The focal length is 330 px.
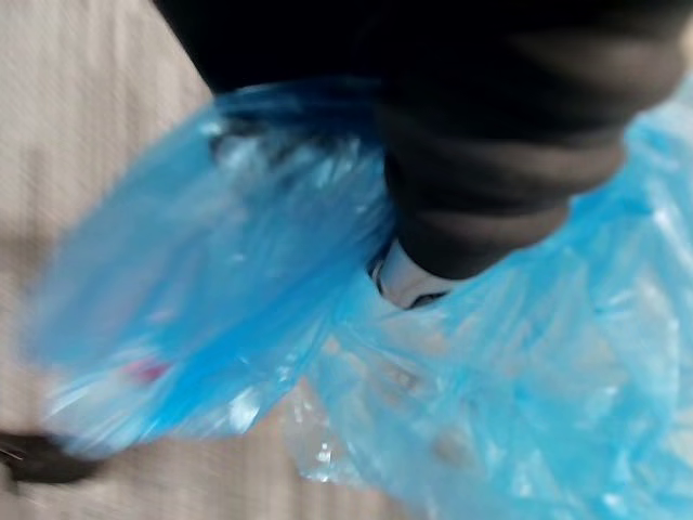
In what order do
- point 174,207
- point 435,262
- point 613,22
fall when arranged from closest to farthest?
point 613,22
point 435,262
point 174,207

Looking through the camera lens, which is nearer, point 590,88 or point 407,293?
point 590,88

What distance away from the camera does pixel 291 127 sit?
0.276 ft

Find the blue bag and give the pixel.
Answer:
(205, 325)

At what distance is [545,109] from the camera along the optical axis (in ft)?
0.145

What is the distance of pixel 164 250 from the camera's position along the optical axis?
11.7 centimetres

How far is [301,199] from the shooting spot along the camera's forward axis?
0.317 feet

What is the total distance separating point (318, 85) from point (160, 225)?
73mm

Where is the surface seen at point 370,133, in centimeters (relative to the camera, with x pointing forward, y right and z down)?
(8.4, 0.4, -3.5)

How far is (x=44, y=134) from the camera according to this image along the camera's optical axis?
0.443 m

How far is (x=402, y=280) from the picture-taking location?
99 millimetres

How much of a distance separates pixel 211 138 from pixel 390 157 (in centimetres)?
5.2

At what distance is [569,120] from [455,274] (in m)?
0.043

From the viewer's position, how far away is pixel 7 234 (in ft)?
1.362

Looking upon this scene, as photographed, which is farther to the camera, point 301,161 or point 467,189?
point 301,161

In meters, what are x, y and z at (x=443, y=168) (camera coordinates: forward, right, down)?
(0.054, 0.014, -0.016)

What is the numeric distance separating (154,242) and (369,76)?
9.5 cm

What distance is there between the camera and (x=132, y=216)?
4.47 inches
